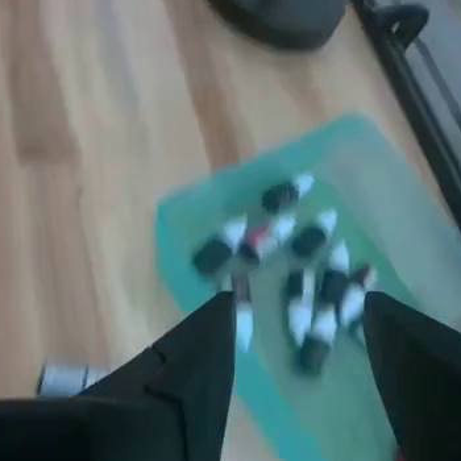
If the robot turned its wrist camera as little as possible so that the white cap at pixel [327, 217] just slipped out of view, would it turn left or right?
Left
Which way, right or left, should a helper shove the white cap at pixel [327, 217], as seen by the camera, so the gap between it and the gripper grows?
Right
